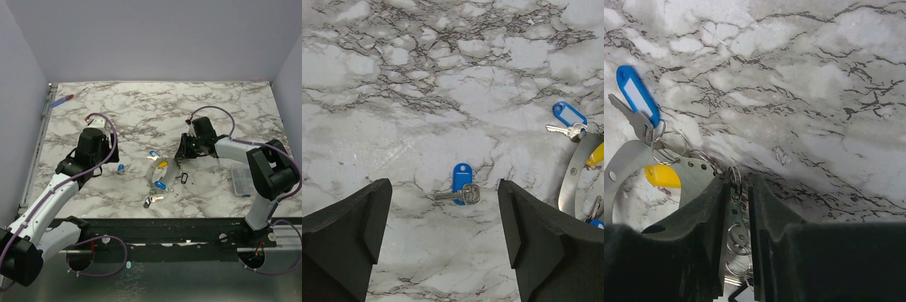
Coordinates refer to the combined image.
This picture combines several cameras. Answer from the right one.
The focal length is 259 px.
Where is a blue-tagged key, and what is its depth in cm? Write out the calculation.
Location: (637, 98)
Endpoints: (619, 66), (656, 127)
Apparent size = √((656 − 619)² + (127 − 66)²) = 71 px
Physical size ≈ 5.0 cm
Depth = focal length × physical size / apparent size = 259 × 5.0 / 71 = 18.2 cm
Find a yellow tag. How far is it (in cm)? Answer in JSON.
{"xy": [662, 177], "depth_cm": 18.8}
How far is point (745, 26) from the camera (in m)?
0.130
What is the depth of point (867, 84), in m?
0.112
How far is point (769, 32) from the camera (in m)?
0.125
